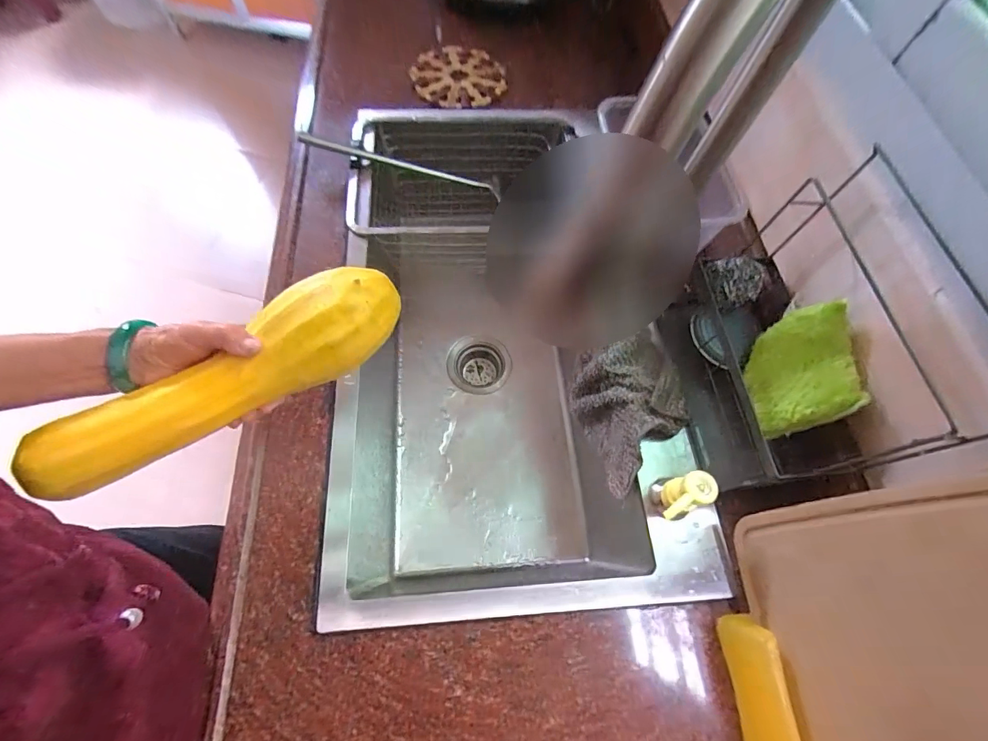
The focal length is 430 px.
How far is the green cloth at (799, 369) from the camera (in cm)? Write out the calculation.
Endpoints: (788, 311), (817, 426)
Real size ~ 11.4 cm
Size in pixels = sqrt((817 - 788)**2 + (426 - 311)**2) = 119 px
Distance = focal length * real size / size in pixels = 430 * 11.4 / 119 = 41.2 cm
